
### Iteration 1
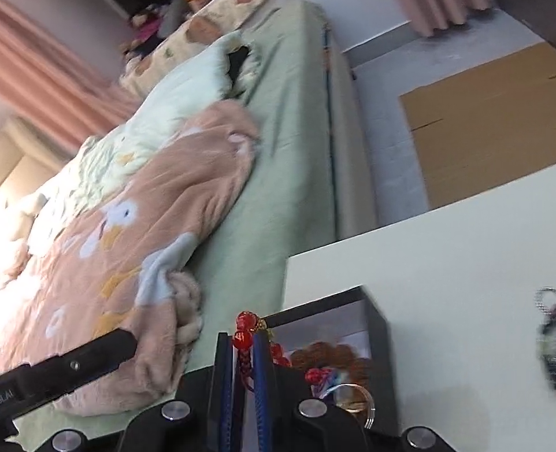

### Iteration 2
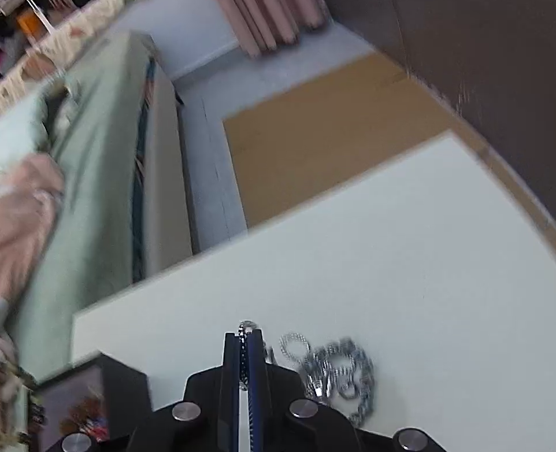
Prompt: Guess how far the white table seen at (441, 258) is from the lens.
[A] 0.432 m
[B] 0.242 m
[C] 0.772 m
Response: [B]

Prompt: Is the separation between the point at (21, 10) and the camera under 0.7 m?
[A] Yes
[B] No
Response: [B]

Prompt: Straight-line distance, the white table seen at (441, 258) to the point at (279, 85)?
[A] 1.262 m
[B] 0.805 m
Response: [A]

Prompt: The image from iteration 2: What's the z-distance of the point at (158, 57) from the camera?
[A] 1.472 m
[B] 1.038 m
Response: [A]

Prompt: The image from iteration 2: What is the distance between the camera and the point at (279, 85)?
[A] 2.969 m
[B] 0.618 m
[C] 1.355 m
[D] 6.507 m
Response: [C]

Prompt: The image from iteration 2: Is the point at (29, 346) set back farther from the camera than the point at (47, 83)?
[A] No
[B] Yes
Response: [A]

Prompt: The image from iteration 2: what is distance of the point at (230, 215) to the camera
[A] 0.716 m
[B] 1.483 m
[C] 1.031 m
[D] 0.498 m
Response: [C]

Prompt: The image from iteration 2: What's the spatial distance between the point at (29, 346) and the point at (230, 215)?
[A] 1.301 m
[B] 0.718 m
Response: [B]

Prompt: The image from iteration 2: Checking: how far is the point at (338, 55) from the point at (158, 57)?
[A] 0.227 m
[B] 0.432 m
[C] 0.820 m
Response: [C]

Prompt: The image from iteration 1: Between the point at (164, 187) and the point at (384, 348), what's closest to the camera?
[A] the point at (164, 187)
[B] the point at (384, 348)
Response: [B]

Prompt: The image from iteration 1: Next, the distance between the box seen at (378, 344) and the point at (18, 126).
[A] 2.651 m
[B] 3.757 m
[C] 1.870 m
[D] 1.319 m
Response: [A]

